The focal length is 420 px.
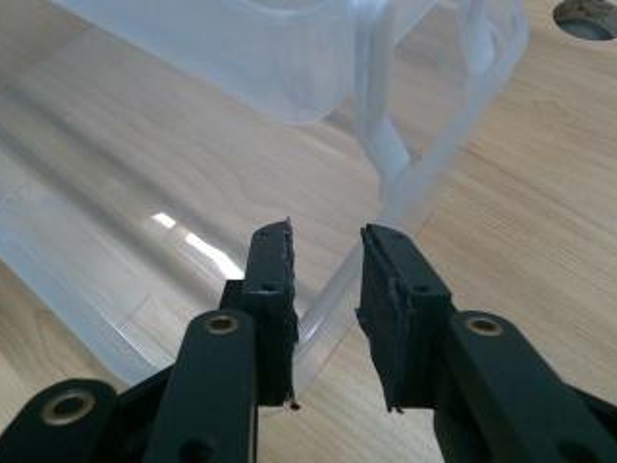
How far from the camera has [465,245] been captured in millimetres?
223

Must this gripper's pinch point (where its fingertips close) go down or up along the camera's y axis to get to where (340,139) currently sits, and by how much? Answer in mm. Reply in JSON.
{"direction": "up", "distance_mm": 64}

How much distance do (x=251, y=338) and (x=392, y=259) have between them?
0.117ft

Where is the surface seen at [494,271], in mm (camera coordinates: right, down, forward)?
(94, 20, 216)

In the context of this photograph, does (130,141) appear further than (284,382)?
Yes

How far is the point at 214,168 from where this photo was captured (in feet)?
0.838

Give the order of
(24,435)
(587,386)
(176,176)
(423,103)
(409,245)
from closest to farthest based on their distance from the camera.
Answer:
(24,435) → (409,245) → (587,386) → (176,176) → (423,103)

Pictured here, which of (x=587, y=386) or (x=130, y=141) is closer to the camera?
(x=587, y=386)

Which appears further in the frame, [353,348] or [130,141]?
[130,141]

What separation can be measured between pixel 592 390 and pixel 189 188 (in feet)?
0.741

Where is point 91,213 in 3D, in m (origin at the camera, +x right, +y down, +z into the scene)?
(-0.129, -0.011, 0.244)

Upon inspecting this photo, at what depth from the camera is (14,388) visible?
19.5 centimetres

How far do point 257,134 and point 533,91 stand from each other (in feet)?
0.592

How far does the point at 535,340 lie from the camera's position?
198 mm

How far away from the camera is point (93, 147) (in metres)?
0.270

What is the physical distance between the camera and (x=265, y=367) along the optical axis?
0.079 metres

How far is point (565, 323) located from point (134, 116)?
11.08 inches

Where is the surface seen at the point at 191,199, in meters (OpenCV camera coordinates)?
(-0.069, -0.019, 0.245)

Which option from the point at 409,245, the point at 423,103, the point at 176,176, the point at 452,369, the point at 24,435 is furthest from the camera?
the point at 423,103

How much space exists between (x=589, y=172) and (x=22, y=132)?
0.360 m

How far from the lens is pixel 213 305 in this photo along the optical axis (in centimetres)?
21.2

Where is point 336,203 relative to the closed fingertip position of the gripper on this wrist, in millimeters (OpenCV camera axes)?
(12, -22, 126)

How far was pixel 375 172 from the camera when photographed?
0.248 metres

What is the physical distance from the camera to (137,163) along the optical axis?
0.855 feet

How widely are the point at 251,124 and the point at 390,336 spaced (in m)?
0.217

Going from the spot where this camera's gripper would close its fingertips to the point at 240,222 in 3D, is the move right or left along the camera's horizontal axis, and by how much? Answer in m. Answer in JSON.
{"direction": "left", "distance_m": 0.043}

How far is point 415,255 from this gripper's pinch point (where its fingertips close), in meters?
0.029
